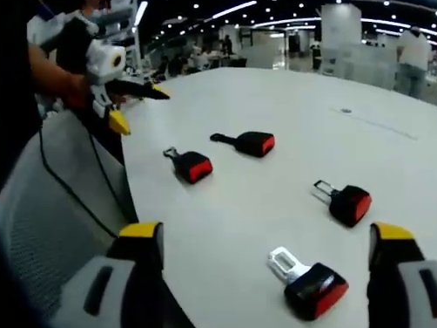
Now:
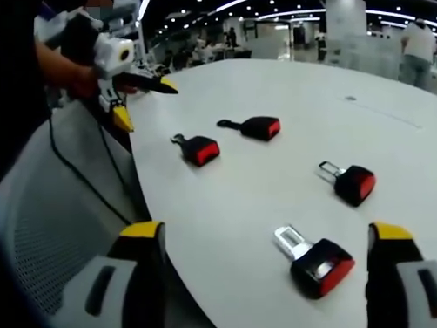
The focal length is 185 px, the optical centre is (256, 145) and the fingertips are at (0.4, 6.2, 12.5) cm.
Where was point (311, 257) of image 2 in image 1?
[305, 281]
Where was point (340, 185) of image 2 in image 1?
[335, 205]
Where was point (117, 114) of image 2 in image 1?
[113, 118]
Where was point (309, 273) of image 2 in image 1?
[302, 296]
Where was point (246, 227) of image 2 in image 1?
[240, 248]
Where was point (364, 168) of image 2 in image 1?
[360, 188]
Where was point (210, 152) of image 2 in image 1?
[203, 169]
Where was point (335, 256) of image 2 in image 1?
[329, 280]
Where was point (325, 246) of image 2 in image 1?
[319, 270]
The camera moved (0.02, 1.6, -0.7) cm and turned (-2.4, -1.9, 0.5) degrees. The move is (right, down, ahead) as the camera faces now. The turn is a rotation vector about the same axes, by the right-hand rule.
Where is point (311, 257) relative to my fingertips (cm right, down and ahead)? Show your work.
In image 1: (305, 281)
Lens distortion: too large to triangulate
Depth by eye ≈ 13.7 cm
Right of the camera ≈ 4.8 cm
Down from the camera ≈ 10.0 cm
From the fingertips = (right, down, depth) - fingertips = (4.8, 10.0, 13.7) - (0.4, 6.2, 12.5) = (4.4, 3.8, 1.2) cm
Between the fingers? no
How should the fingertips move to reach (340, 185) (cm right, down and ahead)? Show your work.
In image 1: (335, 205)
Lens distortion: too large to triangulate
Depth by eye ≈ 21.9 cm
Right of the camera ≈ 10.9 cm
Down from the camera ≈ 5.2 cm
From the fingertips = (right, down, depth) - fingertips = (10.9, 5.2, 21.9) - (0.4, 6.2, 12.5) = (10.5, -1.0, 9.4) cm
Between the fingers? no
